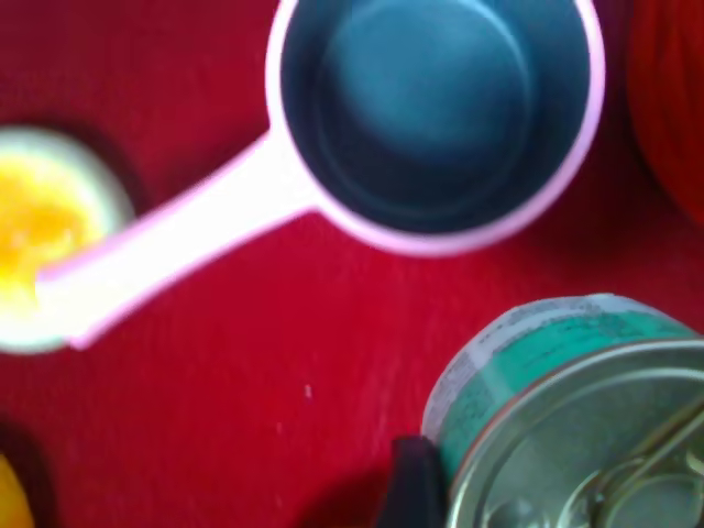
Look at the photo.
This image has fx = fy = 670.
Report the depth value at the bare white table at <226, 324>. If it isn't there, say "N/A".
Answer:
N/A
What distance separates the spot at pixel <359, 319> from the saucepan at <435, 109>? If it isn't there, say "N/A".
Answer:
roughly 7cm
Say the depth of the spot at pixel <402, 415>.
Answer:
Roughly 23cm.
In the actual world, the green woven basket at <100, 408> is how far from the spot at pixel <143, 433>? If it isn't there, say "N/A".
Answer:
N/A
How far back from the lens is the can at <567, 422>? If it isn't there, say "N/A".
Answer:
The depth is 9cm.
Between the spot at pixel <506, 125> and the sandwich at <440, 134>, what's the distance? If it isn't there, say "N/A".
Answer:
N/A
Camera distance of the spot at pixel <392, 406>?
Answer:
About 23cm from the camera.
